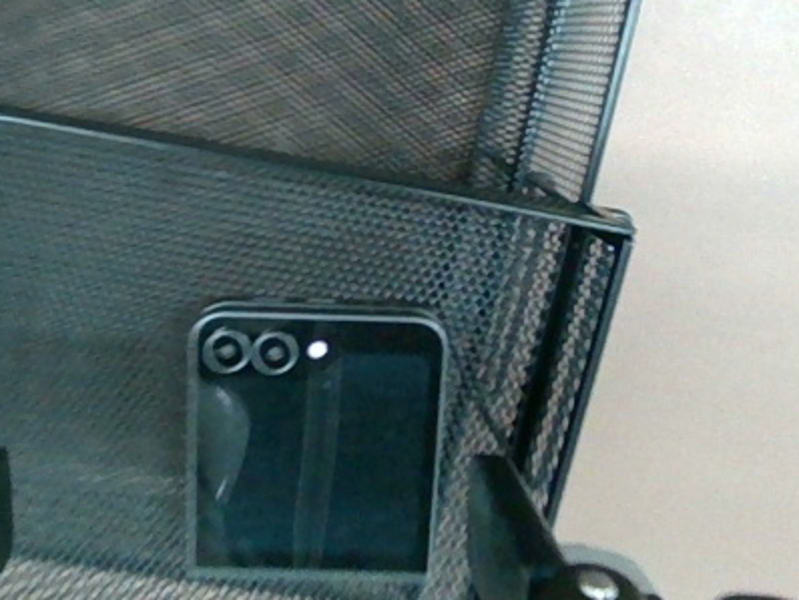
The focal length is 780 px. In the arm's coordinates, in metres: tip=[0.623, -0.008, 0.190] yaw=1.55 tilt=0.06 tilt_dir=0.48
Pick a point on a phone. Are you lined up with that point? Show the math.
Phone: at (318, 398)
Where the gripper would land: (251, 369)
Gap right in the picture: about 0.018 m
Gap up in the picture: about -0.010 m
Picture right, in the arm's axes = (cos(yaw), sin(yaw)) = (cos(1.55), sin(1.55)) = (0.021, 1.000)
Picture up, in the arm's axes = (-sin(yaw), cos(yaw)) = (-1.000, 0.021)
Move = gap right * picture right + gap up * picture up = 0.018 * (0.021, 1.000) + (-0.010) * (-1.000, 0.021) = (0.010, 0.018) m
Target = tip + move = (0.623, -0.008) + (0.010, 0.018) = (0.633, 0.010) m
Length of the move = sqrt(0.010^2 + 0.018^2) = 0.021 m
Lined up (within 0.02 m)? 0.021 >= 0.02, so no
